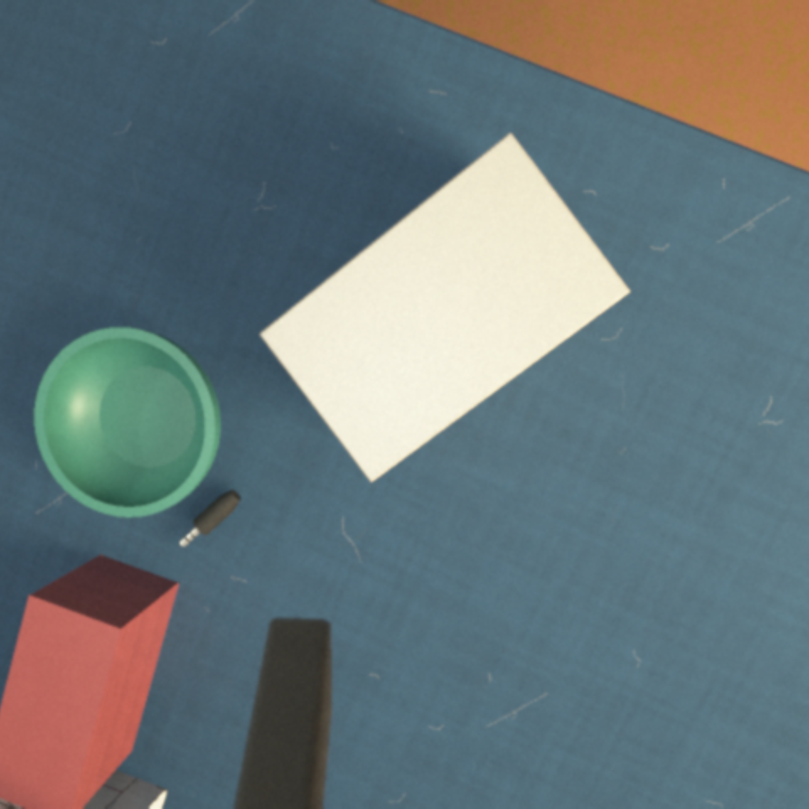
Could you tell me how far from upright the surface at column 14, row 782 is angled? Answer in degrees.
90

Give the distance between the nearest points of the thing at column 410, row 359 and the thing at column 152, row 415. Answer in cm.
5.1

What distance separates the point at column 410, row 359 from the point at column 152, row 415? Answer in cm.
16.7

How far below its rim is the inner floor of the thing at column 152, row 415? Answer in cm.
2.5

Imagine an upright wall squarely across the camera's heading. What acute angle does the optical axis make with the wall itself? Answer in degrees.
9

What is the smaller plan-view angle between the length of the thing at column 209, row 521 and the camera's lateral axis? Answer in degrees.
42

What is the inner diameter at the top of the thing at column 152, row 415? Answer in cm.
8.0

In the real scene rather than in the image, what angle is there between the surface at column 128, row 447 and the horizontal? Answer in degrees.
0

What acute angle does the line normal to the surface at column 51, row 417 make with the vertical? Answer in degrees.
80

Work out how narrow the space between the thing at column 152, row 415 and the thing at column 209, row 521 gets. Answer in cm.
1.5

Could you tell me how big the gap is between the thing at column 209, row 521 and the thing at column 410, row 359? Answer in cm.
8.1

